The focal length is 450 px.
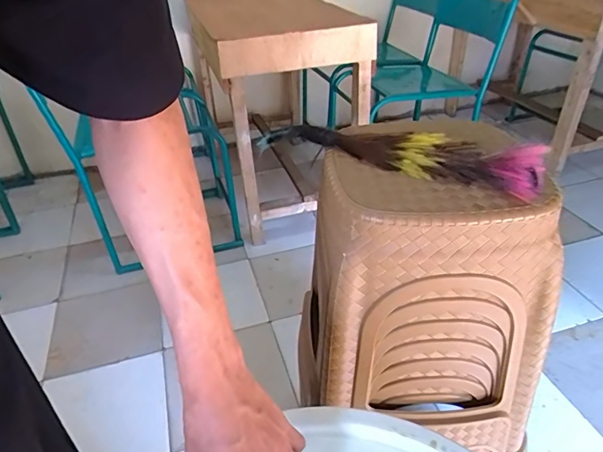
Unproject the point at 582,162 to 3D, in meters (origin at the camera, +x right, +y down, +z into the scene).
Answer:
(1.303, -0.293, 2.068)

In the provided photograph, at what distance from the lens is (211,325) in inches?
14.59

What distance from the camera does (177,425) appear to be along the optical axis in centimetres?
100.4

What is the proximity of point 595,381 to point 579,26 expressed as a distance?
150.6cm

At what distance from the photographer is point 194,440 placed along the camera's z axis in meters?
0.366

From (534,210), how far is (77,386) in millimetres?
1076

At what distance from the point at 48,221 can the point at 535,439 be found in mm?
1876

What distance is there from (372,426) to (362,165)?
0.309 metres

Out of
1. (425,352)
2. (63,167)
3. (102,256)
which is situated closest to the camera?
(425,352)

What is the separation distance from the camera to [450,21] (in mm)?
1849

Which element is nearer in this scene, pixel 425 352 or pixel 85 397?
pixel 425 352

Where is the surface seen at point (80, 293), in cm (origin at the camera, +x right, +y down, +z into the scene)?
(-68.8, 20.9, 139.1)

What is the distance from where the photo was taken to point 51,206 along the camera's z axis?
6.246ft

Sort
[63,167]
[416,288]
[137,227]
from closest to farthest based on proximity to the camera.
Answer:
[137,227], [416,288], [63,167]

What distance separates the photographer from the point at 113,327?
130.1 centimetres

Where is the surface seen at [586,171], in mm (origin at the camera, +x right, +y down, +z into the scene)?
(1323, -251, 2075)

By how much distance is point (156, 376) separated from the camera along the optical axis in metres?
1.116

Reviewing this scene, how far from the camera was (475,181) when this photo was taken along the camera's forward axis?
52.7cm

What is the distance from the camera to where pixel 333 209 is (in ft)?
1.780

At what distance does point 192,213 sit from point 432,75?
5.559 ft

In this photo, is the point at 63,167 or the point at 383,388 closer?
the point at 383,388

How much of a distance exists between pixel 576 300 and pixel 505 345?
88.7 cm
